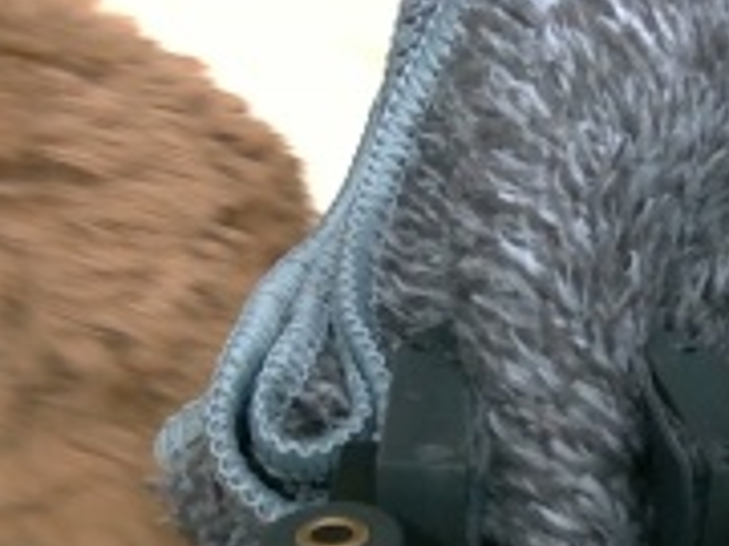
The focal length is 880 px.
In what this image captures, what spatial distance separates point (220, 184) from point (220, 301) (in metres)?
0.030

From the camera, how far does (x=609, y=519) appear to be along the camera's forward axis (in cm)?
8.1

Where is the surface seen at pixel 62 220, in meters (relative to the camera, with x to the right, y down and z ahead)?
(-0.041, -0.007, 0.129)

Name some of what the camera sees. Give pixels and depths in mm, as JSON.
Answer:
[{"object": "grey knit garment", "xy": [686, 159], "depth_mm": 89}]

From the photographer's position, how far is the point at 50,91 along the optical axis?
0.137 meters

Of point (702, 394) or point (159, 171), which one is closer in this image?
point (702, 394)

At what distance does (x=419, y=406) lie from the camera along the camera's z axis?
3.21 inches

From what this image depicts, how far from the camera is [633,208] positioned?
87 millimetres

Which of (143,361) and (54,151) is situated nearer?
(143,361)

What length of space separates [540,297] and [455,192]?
1.4cm

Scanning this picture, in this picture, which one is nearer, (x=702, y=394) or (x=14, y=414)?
(x=702, y=394)

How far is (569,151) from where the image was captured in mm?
86

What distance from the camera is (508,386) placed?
0.083m

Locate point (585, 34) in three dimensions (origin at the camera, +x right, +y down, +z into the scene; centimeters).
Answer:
(2.2, -2.4, 8.9)

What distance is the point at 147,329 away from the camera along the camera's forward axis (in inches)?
4.34

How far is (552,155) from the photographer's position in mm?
86

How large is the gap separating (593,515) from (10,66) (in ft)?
0.348
